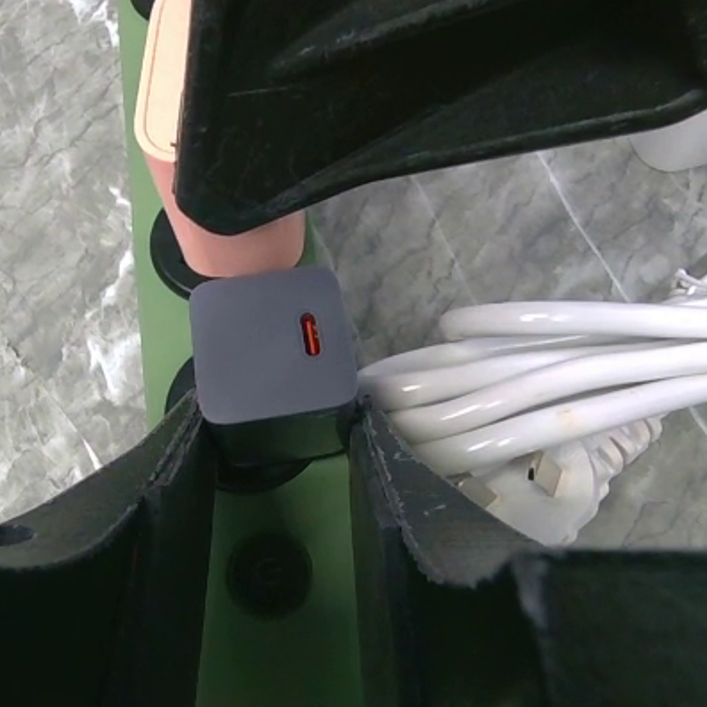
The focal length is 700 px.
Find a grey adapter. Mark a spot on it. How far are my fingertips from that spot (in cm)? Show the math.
Where the fingertips would meet: at (289, 412), depth ≈ 14.9 cm
Grey adapter: at (274, 347), depth ≈ 12.9 cm
Forward = object depth − fingertip depth = 12.9 − 14.9 = -2.0 cm
Right of the fingertips ≈ -0.2 cm
Down from the fingertips ≈ -1.4 cm
Straight-line distance = √(forward² + right² + down²) = √((-2.0)² + (-0.2)² + (-1.4)²) = 2.4 cm
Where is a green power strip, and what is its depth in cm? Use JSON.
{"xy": [277, 677], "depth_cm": 13.6}
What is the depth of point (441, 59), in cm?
9.3
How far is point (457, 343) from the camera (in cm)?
16.0
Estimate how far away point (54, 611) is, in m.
0.050
